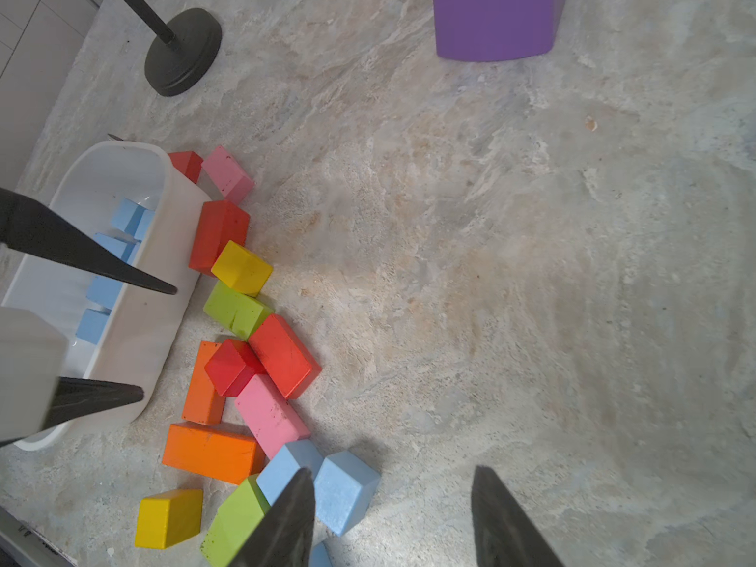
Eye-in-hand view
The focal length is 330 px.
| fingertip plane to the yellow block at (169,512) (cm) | 8 |
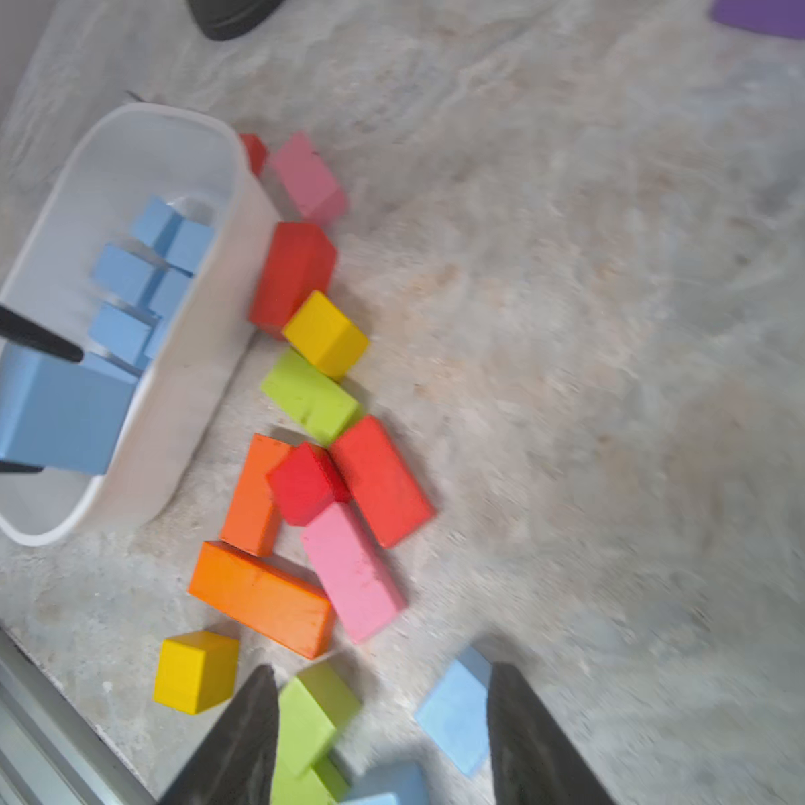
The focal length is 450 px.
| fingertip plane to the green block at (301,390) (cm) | 18 |
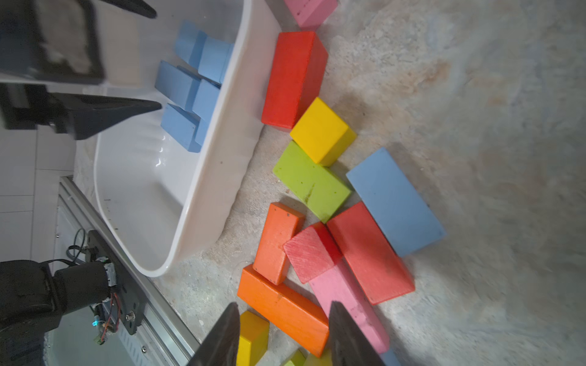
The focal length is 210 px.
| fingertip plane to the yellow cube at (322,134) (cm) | 8 |
